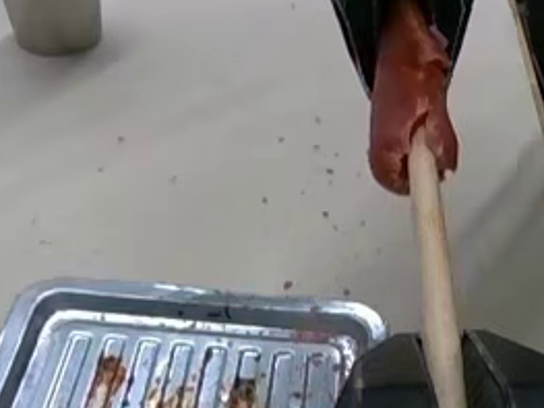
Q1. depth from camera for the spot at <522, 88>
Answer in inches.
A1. 17.6 inches

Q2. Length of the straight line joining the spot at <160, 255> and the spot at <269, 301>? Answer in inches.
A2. 2.3 inches

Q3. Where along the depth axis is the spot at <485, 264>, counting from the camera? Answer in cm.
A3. 34.3 centimeters

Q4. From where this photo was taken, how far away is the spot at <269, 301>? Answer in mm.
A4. 311 millimeters

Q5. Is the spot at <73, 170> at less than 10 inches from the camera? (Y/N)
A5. N

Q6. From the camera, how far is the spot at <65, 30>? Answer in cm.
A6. 45.7 centimeters

